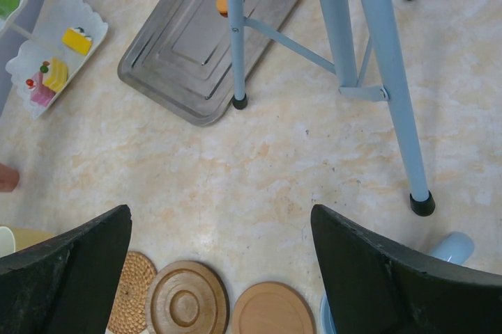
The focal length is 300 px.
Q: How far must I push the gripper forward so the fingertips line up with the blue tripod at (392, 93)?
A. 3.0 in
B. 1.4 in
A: A
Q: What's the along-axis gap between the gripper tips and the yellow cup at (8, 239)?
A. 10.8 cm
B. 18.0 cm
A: A
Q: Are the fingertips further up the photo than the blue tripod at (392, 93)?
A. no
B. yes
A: A
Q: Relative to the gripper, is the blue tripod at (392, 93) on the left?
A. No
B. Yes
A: A
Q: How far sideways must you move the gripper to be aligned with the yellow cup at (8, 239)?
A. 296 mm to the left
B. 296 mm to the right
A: A
